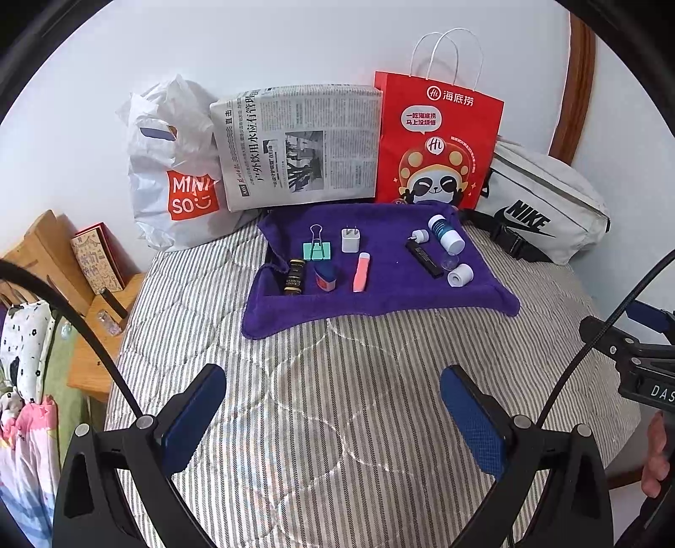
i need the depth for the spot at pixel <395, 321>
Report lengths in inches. 12.9
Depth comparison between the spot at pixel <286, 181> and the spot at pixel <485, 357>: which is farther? spot at pixel <286, 181>
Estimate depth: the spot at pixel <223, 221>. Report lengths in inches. 16.0
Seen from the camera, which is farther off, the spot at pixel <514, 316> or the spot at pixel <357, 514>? spot at pixel <514, 316>
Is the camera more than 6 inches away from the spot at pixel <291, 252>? Yes.
